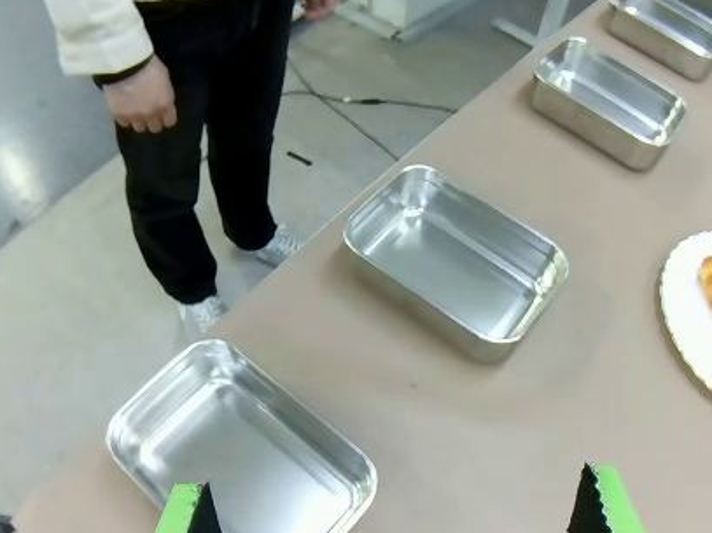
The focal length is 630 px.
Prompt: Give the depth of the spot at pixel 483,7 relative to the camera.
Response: Looks like 246.8 centimetres.

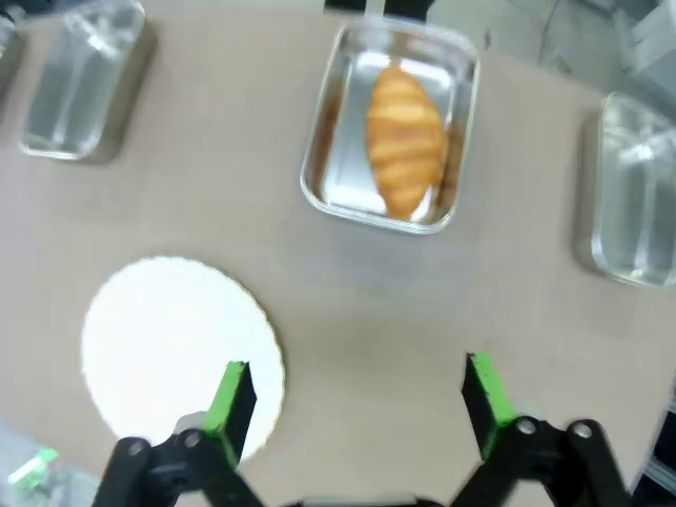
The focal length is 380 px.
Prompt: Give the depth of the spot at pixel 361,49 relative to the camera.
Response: Looks like 32.6 centimetres.

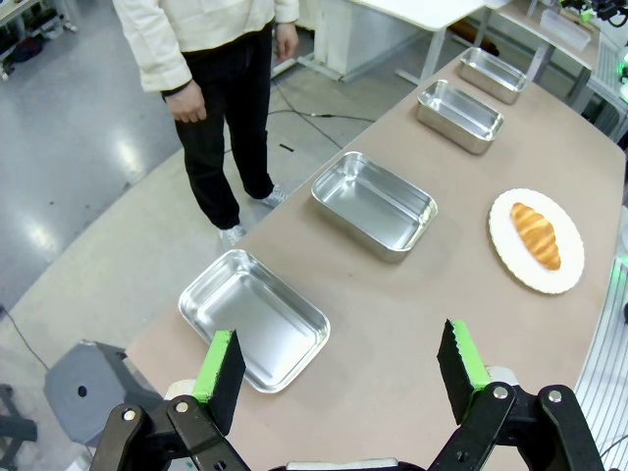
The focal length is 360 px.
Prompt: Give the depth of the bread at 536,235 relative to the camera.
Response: Looks like 54.4 centimetres.

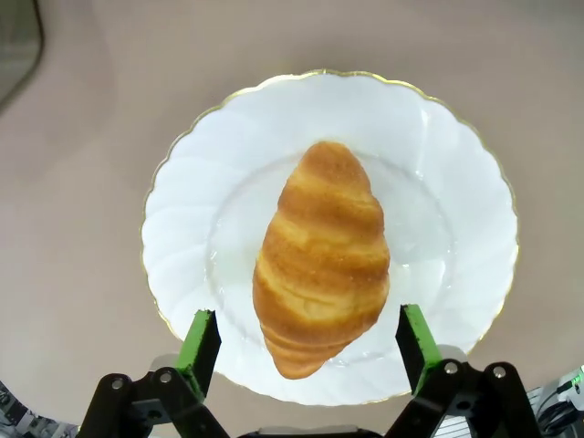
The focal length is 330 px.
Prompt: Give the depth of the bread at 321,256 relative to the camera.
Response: Looks like 13.8 centimetres.

